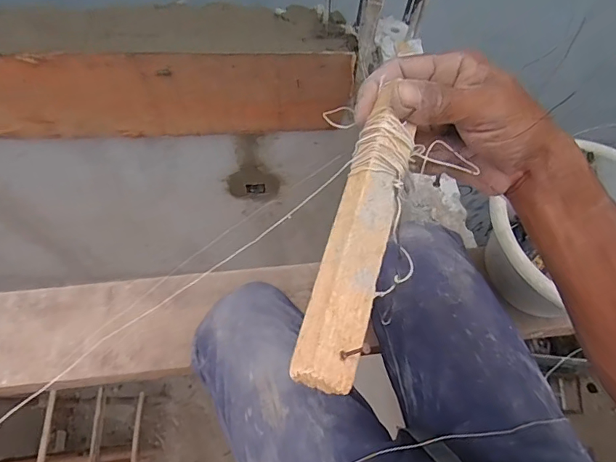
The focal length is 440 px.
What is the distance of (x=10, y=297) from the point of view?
67.8 centimetres

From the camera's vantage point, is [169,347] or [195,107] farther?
[195,107]

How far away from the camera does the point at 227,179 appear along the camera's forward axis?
60.62 inches

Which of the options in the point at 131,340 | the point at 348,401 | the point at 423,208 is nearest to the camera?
the point at 348,401

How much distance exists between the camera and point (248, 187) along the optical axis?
5.221 ft

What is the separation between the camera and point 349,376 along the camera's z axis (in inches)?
8.82

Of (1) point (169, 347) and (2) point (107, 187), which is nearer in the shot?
(1) point (169, 347)

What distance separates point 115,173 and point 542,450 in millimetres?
1293

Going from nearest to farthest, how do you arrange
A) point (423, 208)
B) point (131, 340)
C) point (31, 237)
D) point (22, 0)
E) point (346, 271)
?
point (346, 271) → point (131, 340) → point (423, 208) → point (22, 0) → point (31, 237)

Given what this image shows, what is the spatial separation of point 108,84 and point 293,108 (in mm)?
449

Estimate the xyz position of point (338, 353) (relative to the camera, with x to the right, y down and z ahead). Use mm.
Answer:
(15, 62, 224)

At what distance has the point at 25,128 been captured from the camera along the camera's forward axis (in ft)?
3.753

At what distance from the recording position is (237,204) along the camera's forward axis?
172.4 cm

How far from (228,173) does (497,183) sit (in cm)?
125.4

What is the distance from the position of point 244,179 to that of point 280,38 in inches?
24.65

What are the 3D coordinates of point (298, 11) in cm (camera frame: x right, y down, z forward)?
(-2.3, -54.7, 110.6)

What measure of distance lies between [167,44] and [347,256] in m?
0.929

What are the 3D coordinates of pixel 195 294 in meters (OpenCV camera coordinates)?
(-0.170, 0.096, 0.668)

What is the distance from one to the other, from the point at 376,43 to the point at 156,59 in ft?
1.683

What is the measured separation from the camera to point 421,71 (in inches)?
11.96

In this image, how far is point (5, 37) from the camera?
1022 mm

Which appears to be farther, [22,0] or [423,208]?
[22,0]

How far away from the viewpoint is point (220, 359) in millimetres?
522
